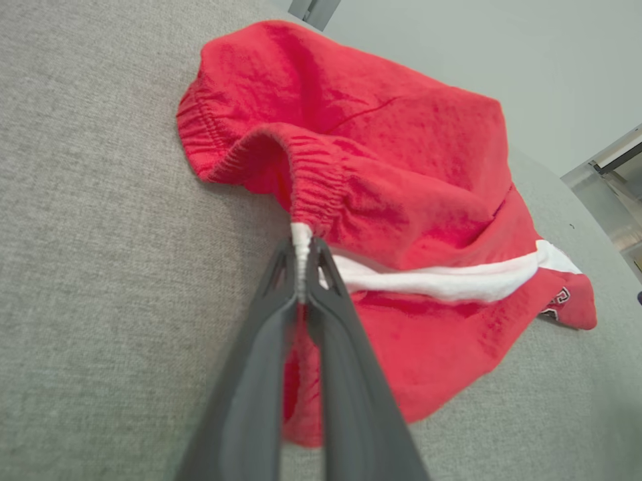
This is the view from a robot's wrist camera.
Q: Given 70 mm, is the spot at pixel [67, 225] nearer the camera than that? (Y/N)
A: N
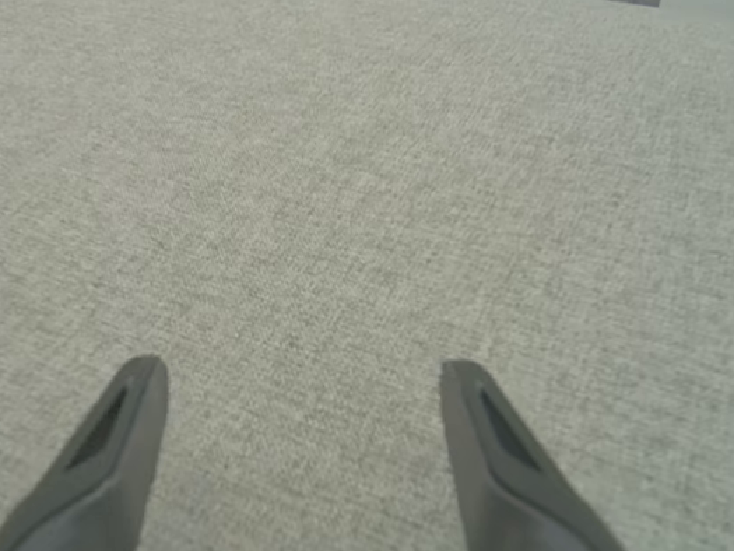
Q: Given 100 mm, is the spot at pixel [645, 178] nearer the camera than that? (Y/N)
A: N
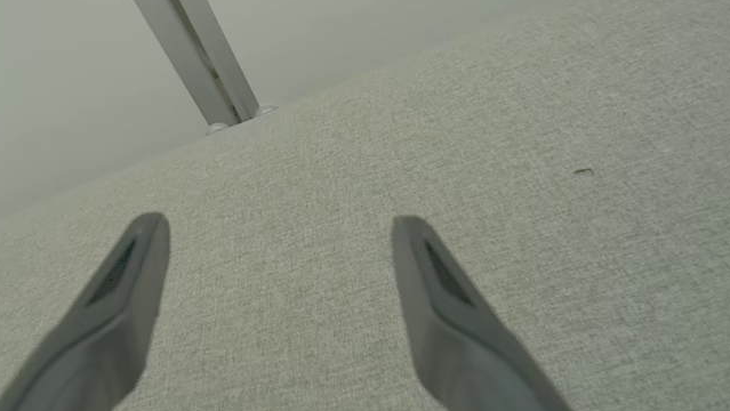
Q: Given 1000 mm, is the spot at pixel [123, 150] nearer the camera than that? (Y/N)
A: Y
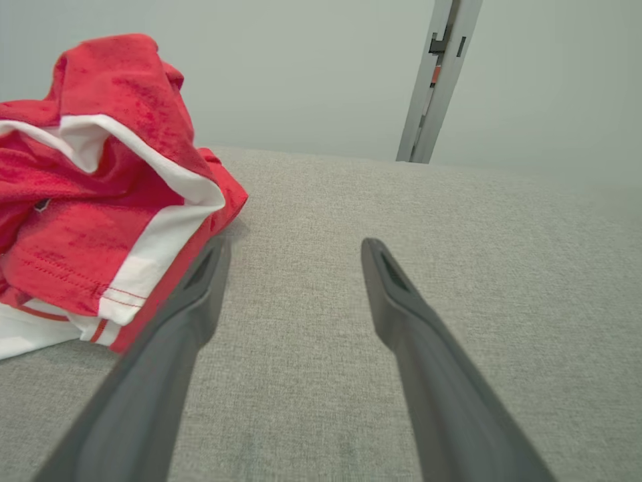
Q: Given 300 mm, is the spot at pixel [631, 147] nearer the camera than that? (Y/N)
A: N
